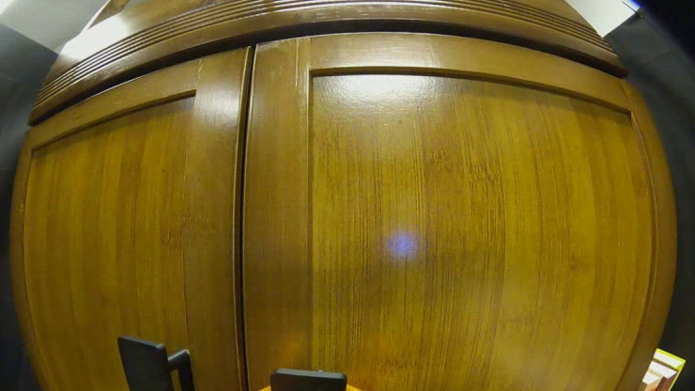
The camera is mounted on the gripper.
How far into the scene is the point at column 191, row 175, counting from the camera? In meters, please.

About 0.156 m.

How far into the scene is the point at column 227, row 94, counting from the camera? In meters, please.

About 0.159 m.

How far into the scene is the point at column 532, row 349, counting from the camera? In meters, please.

About 0.128 m.

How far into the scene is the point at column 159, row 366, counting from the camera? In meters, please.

About 0.107 m.

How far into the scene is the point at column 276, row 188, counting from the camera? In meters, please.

About 0.151 m.

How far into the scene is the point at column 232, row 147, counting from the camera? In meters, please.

About 0.155 m.

